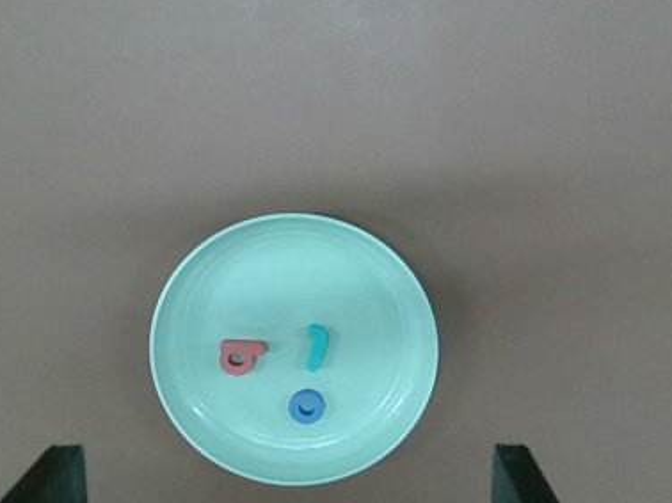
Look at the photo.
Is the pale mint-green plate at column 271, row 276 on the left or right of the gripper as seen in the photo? Left.
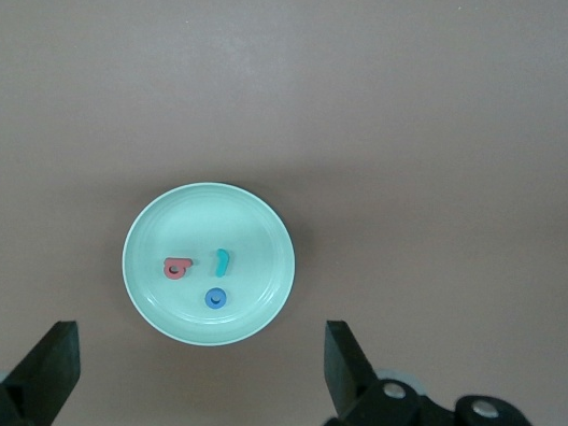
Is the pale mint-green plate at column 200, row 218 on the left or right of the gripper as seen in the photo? Left.
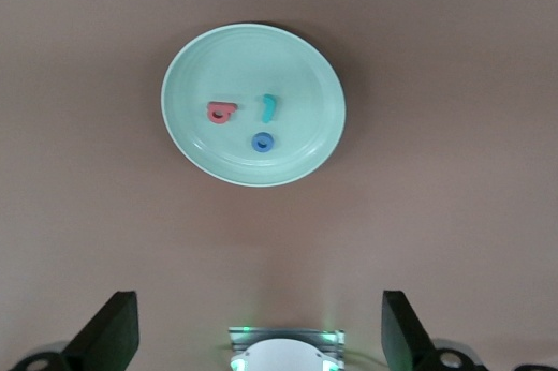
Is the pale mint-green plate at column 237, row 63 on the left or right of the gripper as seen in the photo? Left.
